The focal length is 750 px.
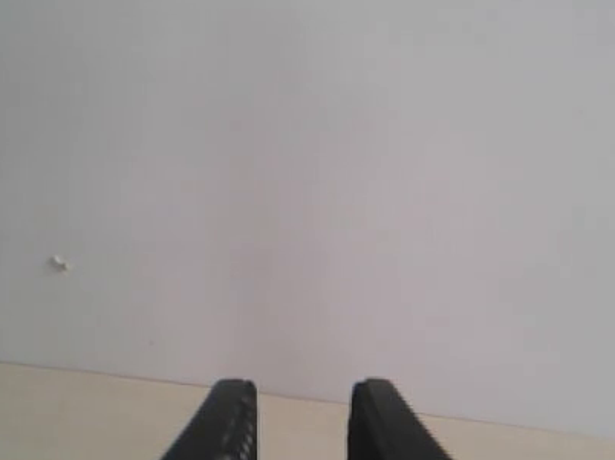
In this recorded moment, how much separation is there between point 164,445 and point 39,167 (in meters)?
0.290

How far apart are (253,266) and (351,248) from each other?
0.098 m

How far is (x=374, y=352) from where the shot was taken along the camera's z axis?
0.695 m

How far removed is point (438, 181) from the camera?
0.614 m

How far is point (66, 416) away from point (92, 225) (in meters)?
0.186

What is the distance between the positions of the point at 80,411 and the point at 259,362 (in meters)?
0.179

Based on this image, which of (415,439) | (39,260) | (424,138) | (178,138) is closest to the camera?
(415,439)

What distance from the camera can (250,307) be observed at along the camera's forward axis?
0.717m

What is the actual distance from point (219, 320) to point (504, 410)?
0.907ft

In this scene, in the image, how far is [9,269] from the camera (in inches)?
31.09

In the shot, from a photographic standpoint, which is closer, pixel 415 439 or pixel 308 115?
pixel 415 439

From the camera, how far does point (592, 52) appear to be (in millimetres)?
545

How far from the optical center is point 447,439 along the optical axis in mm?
665

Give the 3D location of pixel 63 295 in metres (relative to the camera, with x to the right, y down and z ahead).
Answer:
(-0.252, 0.068, 0.781)

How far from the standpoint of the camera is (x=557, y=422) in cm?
66.8

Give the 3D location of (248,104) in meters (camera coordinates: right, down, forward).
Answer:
(-0.050, -0.107, 0.638)

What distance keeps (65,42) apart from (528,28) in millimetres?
394

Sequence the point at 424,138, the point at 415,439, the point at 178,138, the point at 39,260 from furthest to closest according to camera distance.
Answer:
the point at 39,260, the point at 178,138, the point at 424,138, the point at 415,439

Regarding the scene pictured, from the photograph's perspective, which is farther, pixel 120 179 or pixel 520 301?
pixel 120 179

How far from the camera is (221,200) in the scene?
0.681 m

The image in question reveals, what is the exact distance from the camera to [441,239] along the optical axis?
0.633 metres

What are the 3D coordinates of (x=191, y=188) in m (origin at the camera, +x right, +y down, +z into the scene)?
(-0.105, -0.038, 0.686)
